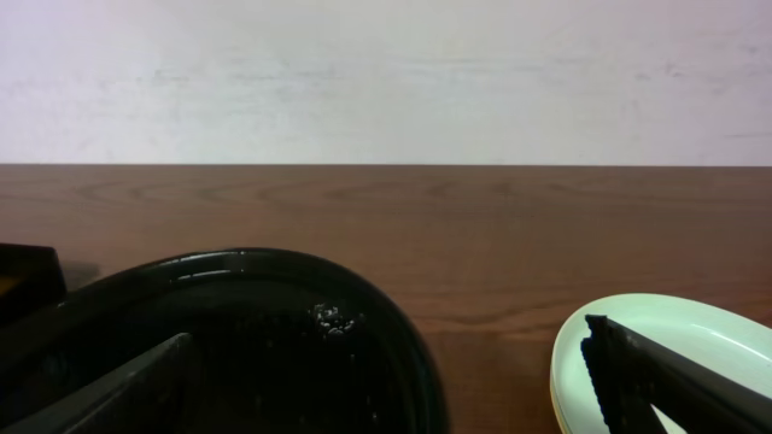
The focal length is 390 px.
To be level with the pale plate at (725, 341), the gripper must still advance 144 mm.
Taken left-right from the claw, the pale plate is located 244 mm to the right.
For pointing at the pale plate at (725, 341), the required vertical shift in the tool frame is down.
